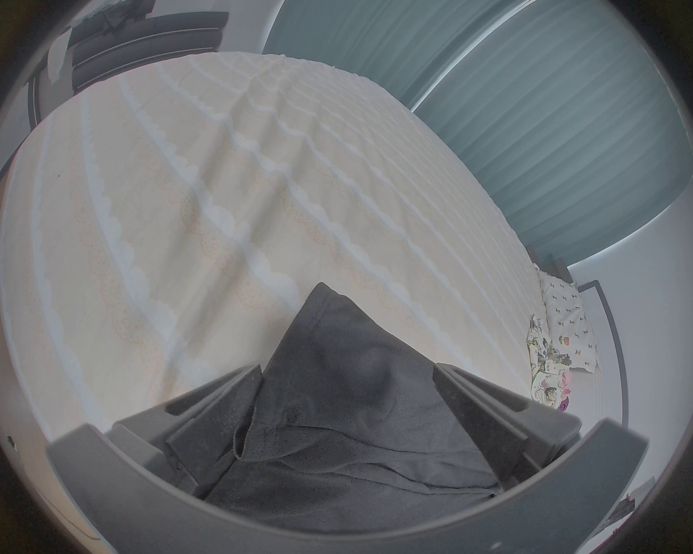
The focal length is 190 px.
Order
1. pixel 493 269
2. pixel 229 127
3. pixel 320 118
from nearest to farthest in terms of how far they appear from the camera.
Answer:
pixel 229 127
pixel 320 118
pixel 493 269

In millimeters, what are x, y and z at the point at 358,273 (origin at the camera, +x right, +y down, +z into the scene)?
(12, -3, 169)

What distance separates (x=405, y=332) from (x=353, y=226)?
0.383 feet

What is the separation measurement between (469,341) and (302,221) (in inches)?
10.18

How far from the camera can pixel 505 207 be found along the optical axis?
1100 mm

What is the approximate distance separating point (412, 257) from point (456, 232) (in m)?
0.19

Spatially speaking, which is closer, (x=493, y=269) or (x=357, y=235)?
(x=357, y=235)

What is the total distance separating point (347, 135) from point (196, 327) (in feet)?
1.10

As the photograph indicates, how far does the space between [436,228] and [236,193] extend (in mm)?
287

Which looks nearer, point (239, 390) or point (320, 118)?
point (239, 390)

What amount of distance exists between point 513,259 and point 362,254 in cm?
77.4

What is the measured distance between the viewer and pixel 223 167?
138mm

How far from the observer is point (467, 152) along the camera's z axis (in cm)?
99.8

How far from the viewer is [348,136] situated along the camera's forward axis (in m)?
0.27

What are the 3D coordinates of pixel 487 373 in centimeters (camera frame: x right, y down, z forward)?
(21.9, 14.7, 22.5)

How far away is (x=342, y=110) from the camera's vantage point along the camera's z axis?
31.3 cm

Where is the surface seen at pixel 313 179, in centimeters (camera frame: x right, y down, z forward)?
(-3.5, -10.6, 18.6)

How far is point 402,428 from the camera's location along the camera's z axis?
0.12 meters

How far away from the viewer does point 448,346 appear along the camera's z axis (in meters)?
0.20

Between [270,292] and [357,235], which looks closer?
[270,292]

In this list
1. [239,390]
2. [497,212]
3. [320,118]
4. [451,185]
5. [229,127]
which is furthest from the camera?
[497,212]

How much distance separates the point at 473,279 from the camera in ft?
0.96

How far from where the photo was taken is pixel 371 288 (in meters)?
0.17
